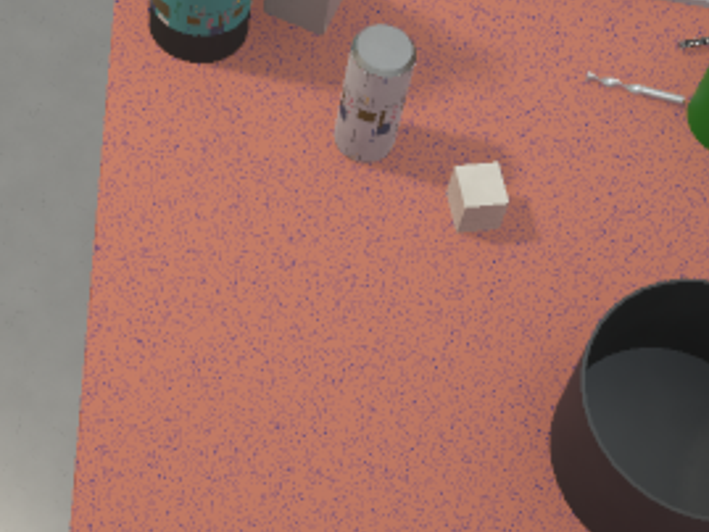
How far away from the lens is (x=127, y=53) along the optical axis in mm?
1365

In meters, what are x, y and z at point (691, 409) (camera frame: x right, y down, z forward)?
(0.278, 0.119, 1.256)

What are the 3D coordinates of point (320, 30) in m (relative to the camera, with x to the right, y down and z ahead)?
(-0.031, -0.213, 1.395)

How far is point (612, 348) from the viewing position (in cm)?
126.1

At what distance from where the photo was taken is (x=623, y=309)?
46.74 inches

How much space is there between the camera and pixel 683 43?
1.435 meters

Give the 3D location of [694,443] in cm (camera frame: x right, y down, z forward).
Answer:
(27.7, 14.5, 124.1)

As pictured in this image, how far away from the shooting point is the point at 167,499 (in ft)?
3.845

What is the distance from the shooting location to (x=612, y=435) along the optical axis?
48.67 inches

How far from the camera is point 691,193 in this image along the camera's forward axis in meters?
1.367

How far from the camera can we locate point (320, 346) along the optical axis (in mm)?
1249

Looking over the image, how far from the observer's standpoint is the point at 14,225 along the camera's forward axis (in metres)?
2.092
